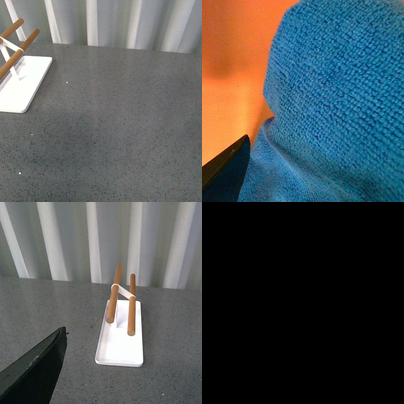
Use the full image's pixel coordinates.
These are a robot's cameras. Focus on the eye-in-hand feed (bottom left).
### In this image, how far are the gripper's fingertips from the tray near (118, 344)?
368 millimetres

